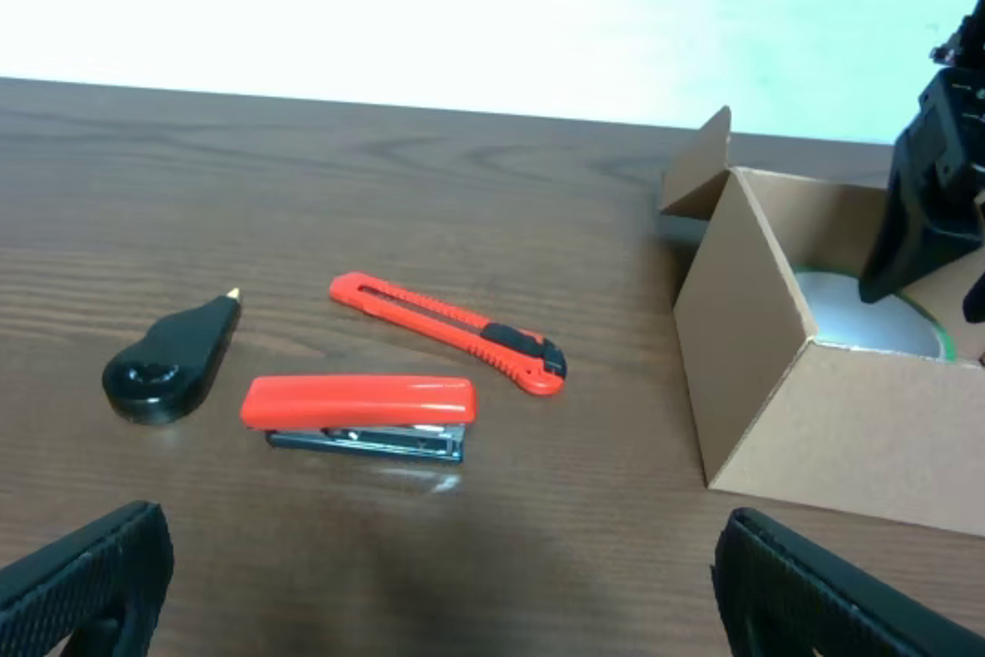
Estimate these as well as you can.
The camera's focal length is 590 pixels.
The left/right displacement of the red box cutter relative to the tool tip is 3 millimeters to the right.
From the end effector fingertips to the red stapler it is 164 millimeters.
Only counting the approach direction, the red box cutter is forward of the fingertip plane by 225 millimeters.
